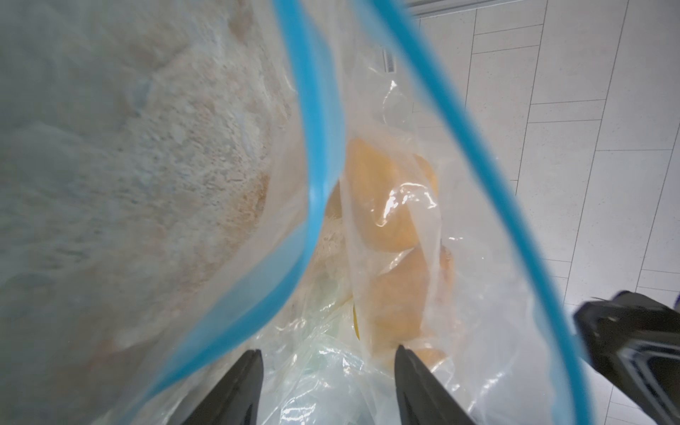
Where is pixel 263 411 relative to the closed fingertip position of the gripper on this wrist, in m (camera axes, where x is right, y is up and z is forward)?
(-0.036, -0.044, 0.031)

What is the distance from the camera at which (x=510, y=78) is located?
534mm

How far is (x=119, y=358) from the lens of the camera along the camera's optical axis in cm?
6.0

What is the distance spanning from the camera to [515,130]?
1.792ft

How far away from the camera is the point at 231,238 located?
9.3 centimetres

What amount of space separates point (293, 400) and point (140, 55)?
176mm

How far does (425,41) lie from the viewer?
1.863 feet

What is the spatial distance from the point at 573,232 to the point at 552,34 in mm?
403

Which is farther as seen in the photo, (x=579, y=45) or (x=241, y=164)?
(x=579, y=45)

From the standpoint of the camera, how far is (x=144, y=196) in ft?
0.207

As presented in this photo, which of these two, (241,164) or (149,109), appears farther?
(241,164)

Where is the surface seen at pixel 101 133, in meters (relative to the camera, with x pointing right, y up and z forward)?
(-0.052, 0.019, 0.054)

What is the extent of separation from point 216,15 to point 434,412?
0.423 feet

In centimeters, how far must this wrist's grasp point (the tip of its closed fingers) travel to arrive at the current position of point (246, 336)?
3.9

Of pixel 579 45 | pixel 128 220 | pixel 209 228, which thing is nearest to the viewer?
pixel 128 220

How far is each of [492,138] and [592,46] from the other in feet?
0.732

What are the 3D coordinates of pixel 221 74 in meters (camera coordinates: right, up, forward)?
(-0.038, 0.048, 0.082)

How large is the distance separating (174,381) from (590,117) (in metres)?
0.777

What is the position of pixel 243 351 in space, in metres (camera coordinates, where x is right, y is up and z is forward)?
(-0.038, -0.053, 0.104)

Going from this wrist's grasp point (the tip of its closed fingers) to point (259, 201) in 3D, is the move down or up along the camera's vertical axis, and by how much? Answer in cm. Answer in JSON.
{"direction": "up", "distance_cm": 5.9}

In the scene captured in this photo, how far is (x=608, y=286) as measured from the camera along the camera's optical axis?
21.05 inches

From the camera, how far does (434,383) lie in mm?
70

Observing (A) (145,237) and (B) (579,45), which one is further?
(B) (579,45)

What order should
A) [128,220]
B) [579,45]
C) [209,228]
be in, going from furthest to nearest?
[579,45], [209,228], [128,220]

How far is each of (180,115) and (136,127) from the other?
1.3cm

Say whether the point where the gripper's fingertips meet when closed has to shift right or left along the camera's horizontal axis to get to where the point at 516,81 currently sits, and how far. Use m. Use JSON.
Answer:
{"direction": "right", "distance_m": 0.416}

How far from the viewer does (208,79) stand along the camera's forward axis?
7.8 cm
